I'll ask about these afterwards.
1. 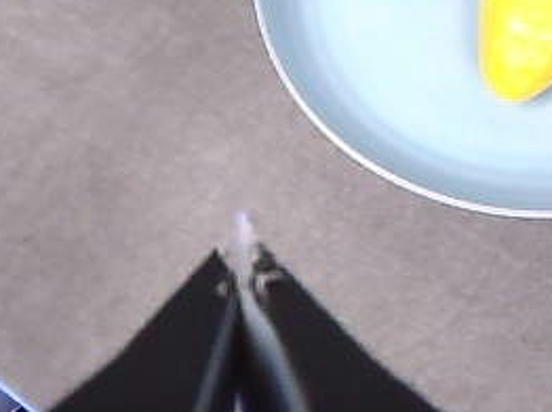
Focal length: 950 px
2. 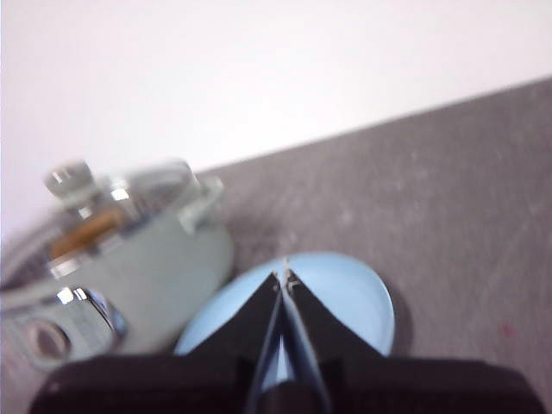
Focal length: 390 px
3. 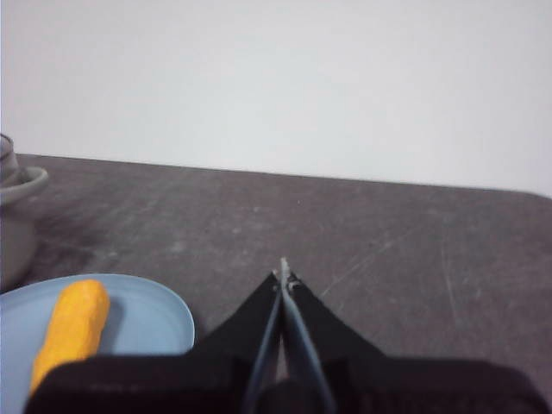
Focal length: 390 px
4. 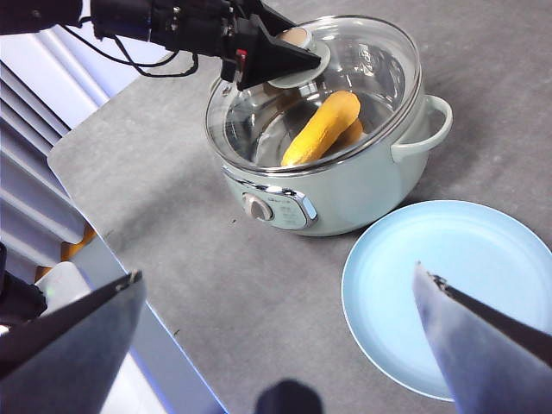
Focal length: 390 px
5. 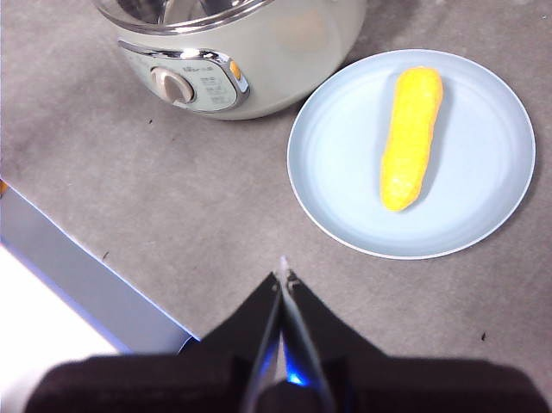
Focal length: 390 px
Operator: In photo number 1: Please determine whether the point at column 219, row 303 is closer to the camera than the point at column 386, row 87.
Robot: Yes.
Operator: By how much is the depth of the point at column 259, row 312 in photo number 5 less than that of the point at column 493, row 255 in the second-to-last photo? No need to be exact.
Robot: 30 cm.
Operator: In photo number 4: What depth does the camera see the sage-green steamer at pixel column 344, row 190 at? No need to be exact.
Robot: 38 cm.
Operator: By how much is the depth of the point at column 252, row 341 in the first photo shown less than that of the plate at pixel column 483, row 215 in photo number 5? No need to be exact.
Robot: 20 cm.
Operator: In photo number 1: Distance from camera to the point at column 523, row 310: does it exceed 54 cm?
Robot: No.
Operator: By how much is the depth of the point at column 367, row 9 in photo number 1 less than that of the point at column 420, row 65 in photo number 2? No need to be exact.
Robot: 32 cm.
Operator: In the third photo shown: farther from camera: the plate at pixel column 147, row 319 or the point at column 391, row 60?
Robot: The point at column 391, row 60.
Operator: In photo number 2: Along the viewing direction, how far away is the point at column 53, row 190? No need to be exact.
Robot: 41 cm.
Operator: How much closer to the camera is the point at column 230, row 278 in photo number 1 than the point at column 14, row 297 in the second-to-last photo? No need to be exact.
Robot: 37 cm.
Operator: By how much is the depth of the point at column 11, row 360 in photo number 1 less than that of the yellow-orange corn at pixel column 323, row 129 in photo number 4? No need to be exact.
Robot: 10 cm.
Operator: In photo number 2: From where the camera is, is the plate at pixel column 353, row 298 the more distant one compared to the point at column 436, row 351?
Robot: Yes.
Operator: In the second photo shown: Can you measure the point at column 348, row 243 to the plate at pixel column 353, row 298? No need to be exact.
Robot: 10 cm.
